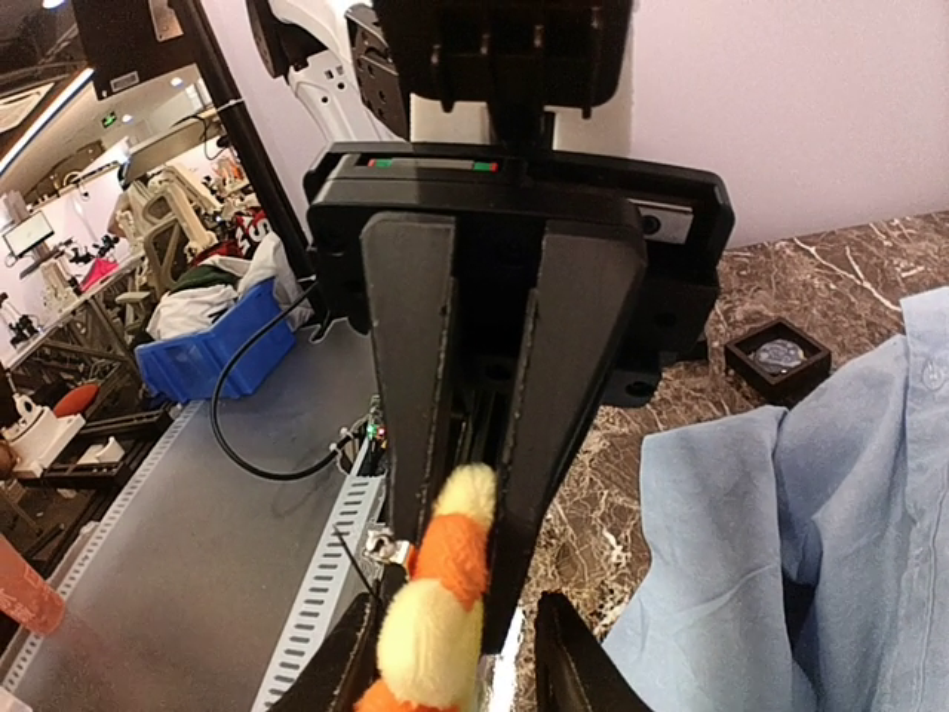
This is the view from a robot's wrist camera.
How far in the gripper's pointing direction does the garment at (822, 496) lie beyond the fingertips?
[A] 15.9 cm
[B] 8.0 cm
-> [B]
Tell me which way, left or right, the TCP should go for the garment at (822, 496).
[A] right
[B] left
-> [A]
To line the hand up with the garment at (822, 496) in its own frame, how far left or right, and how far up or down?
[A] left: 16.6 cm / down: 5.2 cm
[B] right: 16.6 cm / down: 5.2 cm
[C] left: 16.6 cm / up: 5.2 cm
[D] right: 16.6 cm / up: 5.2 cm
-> [B]
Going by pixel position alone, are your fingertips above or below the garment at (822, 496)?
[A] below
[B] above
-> [A]
